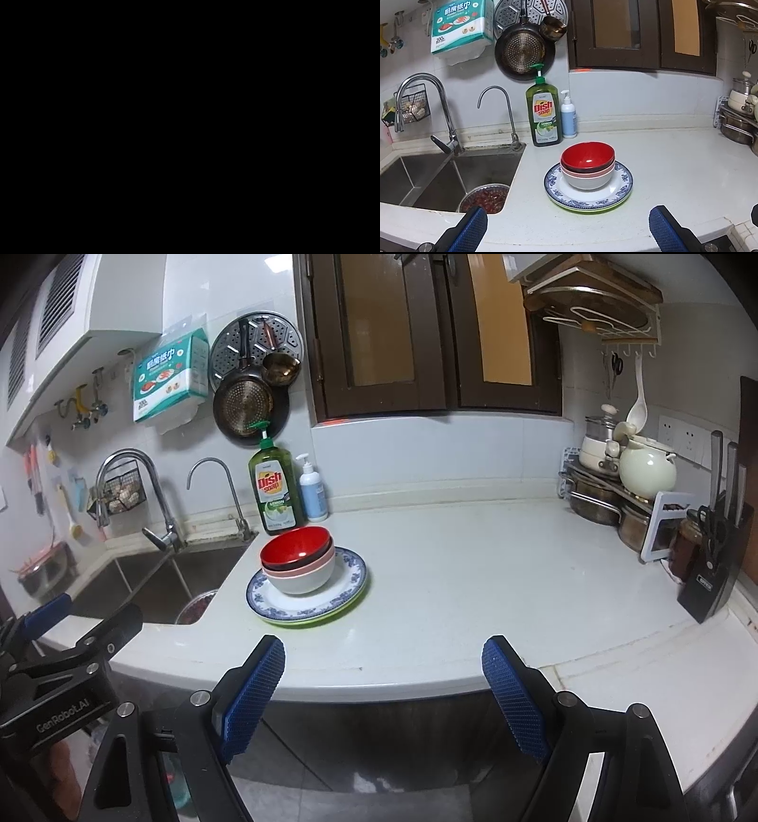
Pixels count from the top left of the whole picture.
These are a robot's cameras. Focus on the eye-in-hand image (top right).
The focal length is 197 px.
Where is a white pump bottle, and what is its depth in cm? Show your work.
Location: (569, 119)
Opposite edges: (566, 90), (570, 138)
Size in the image = √((570 − 566)² + (138 − 90)²) = 48 px
Real size ≈ 18.0 cm
Depth = focal length × real size ÷ size in the image = 197 × 18.0 ÷ 48 = 73.9 cm
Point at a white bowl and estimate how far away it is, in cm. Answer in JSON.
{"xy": [588, 181], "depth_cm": 41.0}
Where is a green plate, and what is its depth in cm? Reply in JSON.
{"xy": [593, 209], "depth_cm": 38.0}
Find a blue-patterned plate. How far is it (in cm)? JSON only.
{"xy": [620, 186], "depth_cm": 44.4}
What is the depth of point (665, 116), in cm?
76.6
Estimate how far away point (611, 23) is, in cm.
65.8
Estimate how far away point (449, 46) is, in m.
0.51
